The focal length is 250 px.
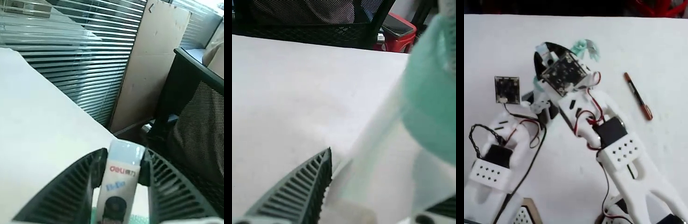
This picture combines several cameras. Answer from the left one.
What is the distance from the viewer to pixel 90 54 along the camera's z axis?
0.98 metres

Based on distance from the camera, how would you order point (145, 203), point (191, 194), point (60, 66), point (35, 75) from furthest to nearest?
point (60, 66), point (35, 75), point (145, 203), point (191, 194)

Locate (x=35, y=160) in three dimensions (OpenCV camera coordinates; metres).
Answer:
(-0.120, 0.077, 0.396)

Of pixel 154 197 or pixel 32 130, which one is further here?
pixel 32 130

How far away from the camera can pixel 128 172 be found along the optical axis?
12.6 cm

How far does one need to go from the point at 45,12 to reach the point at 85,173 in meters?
0.73

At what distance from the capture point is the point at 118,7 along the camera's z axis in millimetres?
956

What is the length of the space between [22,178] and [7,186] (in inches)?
0.87

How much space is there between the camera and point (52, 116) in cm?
49.2

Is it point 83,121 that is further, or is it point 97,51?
point 97,51

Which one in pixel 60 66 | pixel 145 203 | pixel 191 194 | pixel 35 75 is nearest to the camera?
pixel 191 194

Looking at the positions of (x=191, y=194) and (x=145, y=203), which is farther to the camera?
(x=145, y=203)

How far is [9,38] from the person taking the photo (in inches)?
28.05

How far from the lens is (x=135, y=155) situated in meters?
0.13

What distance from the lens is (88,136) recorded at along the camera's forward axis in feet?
1.59

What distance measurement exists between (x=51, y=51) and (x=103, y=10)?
0.25 metres

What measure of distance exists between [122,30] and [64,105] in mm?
621

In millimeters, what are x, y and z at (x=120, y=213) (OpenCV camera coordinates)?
(4, 52, 125)

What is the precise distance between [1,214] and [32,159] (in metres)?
0.10

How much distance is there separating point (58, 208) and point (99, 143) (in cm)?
38.8

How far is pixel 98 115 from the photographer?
1247mm

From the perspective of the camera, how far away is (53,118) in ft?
1.60

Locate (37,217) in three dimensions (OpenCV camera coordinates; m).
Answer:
(-0.025, 0.036, 0.085)
